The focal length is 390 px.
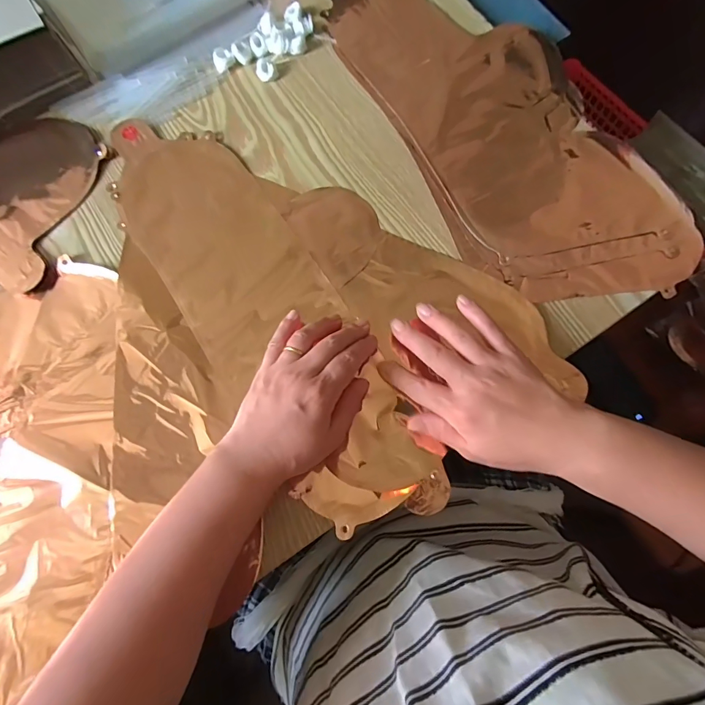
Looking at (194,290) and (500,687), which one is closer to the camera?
(500,687)

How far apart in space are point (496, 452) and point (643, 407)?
1.666ft

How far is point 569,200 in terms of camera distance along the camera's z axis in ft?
1.240

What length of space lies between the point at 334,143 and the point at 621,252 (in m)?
0.298

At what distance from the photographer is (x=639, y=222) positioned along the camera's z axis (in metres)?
0.375

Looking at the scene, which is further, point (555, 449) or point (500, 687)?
point (555, 449)

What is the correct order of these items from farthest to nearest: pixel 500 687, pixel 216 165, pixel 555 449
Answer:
pixel 216 165
pixel 555 449
pixel 500 687

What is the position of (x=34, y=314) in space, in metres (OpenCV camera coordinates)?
(-0.292, -0.035, 0.361)

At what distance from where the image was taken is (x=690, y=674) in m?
0.186

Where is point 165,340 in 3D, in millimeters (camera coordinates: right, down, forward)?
(-165, -11, 346)

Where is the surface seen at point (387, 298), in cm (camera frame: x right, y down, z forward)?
(3.2, -4.9, 36.0)

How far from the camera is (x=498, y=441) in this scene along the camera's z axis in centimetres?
28.5

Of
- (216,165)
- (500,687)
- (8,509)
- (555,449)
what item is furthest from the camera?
(216,165)

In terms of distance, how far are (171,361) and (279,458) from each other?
0.454ft

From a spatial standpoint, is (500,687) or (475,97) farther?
(475,97)

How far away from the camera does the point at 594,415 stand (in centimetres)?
27.6

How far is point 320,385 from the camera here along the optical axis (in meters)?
0.292

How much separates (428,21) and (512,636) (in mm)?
565

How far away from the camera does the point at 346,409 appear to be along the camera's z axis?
1.031 feet

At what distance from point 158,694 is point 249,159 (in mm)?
427

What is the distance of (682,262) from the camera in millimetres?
367

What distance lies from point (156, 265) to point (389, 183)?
238 millimetres

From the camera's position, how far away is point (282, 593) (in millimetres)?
455
